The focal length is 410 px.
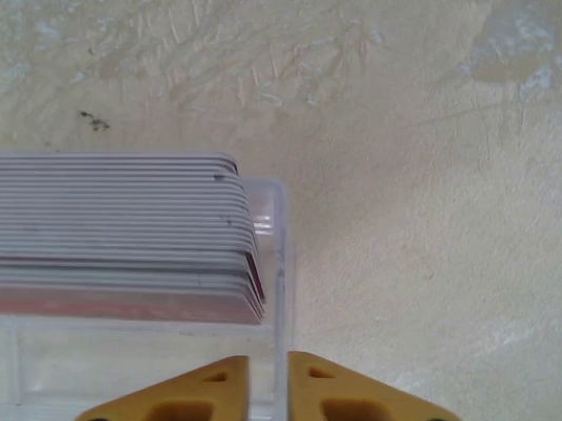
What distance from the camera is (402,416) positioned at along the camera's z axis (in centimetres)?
6.5

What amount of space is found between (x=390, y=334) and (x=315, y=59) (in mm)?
100

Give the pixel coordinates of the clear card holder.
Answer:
(278,238)

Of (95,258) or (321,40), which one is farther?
(321,40)

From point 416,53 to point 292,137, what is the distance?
5.0 cm

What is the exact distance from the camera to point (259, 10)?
14.3 centimetres

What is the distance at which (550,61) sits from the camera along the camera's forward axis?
14.1 cm

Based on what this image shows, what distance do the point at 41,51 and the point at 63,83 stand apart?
0.54 inches

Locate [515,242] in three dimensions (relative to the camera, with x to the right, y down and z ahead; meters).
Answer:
(0.081, 0.011, 0.145)

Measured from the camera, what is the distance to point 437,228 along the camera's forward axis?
146 mm

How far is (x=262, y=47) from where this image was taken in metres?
0.144

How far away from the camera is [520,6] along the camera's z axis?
0.461 feet

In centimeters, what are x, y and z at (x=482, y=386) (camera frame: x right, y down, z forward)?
(7.3, 6.4, 14.9)

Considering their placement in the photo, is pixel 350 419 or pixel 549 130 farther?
pixel 549 130

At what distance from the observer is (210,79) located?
14.5cm

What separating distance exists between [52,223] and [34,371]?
11.7 cm

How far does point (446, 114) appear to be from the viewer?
143 millimetres
